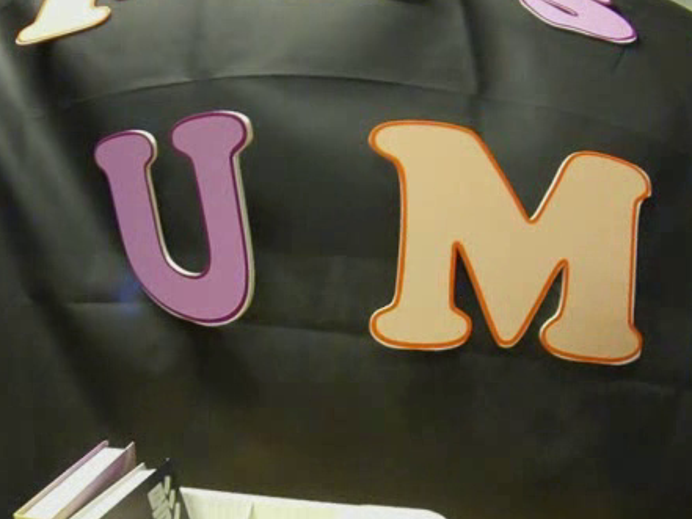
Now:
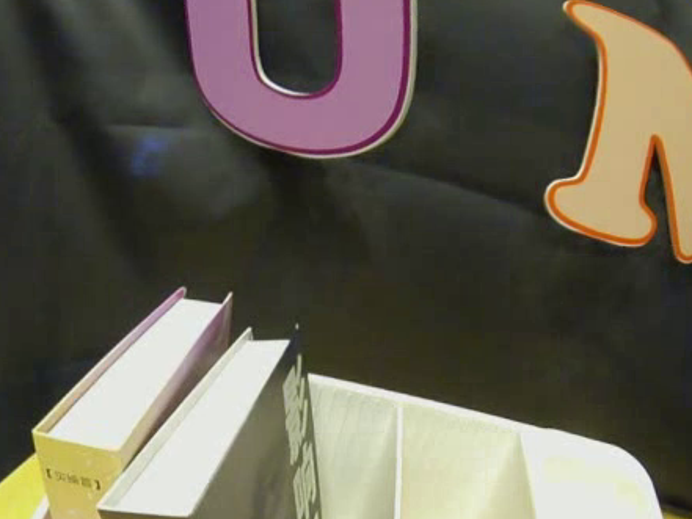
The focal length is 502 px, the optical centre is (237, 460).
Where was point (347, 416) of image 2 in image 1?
[218, 514]
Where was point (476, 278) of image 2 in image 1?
[342, 400]
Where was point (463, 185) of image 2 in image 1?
[315, 331]
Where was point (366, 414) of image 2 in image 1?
[231, 511]
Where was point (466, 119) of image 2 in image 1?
[307, 279]
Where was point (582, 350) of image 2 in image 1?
[446, 439]
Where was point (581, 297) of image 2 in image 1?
[429, 397]
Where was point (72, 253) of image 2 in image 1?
[52, 408]
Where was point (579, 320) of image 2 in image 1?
[434, 416]
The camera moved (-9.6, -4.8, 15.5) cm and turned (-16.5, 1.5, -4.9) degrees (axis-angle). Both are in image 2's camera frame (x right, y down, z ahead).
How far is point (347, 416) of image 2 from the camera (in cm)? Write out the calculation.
Match in image 1: (218, 514)
Lens distortion: too large to triangulate
Estimated depth ≈ 29.9 cm
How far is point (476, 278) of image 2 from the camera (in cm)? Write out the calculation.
Match in image 1: (342, 400)
Lens distortion: too large to triangulate
Estimated depth ≈ 40.4 cm
